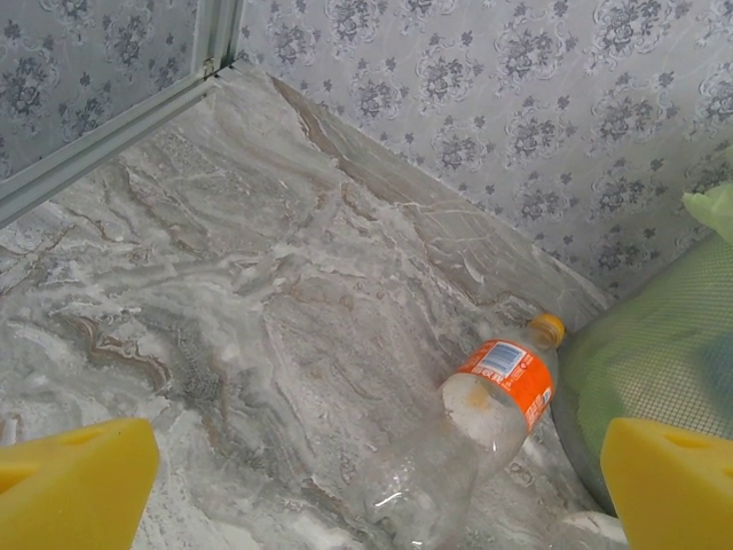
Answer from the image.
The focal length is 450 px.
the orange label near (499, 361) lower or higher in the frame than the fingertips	Higher.
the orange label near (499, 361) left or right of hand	Right.
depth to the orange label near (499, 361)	337 millimeters.
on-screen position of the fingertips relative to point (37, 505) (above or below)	Above.
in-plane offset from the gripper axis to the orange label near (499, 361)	Right 92 millimeters / down 132 millimeters.
